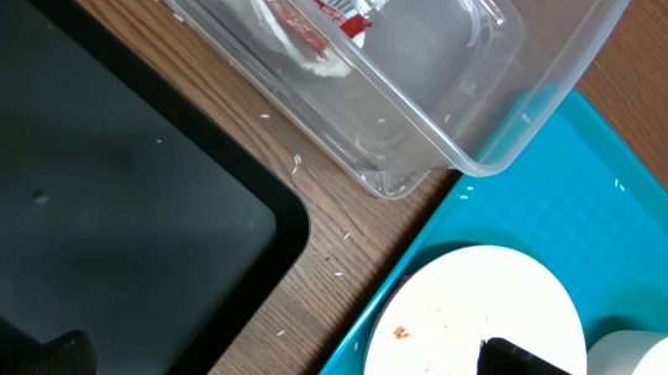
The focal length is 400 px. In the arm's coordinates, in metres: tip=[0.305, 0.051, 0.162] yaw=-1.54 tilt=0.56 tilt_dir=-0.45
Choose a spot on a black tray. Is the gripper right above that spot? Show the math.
Black tray: pixel (93, 217)
Spot straight below the gripper: (212, 271)
Gap right in the picture ≈ -0.071 m
Gap up in the picture ≈ 0.034 m
Picture right, in the arm's axes = (cos(yaw), sin(yaw)) = (cos(-1.54), sin(-1.54)) = (0.031, -1.000)
Picture up, in the arm's axes = (-sin(yaw), cos(yaw)) = (1.000, 0.031)
Move = gap right × picture right + gap up × picture up = -0.071 × (0.031, -1.000) + 0.034 × (1.000, 0.031) = (0.032, 0.072) m
New position = tip + move = (0.305, 0.051) + (0.032, 0.072) = (0.337, 0.123) m
Length of the move = √(0.032² + 0.072²) = 0.079 m
Lined up (within 0.02 m)? 0.079 ≥ 0.02, so no
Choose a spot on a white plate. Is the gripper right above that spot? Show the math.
White plate: pixel (485, 295)
Spot straight below the gripper: (212, 271)
Gap right in the picture ≈ 0.201 m
Gap up in the picture ≈ -0.021 m
Picture right, in the arm's axes = (cos(yaw), sin(yaw)) = (cos(-1.54), sin(-1.54)) = (0.031, -1.000)
Picture up, in the arm's axes = (-sin(yaw), cos(yaw)) = (1.000, 0.031)
Move = gap right × picture right + gap up × picture up = 0.201 × (0.031, -1.000) + (-0.021) × (1.000, 0.031) = (-0.015, -0.202) m
New position = tip + move = (0.305, 0.051) + (-0.015, -0.202) = (0.290, -0.151) m
Length of the move = √((-0.015)² + (-0.202)²) = 0.203 m
Lined up (within 0.02 m)? 0.203 ≥ 0.02, so no
